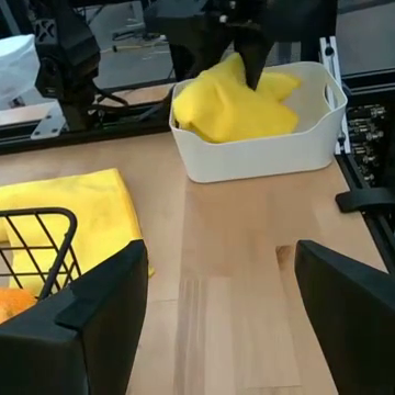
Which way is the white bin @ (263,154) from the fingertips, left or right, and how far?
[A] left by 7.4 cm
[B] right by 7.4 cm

[B] right by 7.4 cm

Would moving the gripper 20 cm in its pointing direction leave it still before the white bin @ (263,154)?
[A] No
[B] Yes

[B] Yes

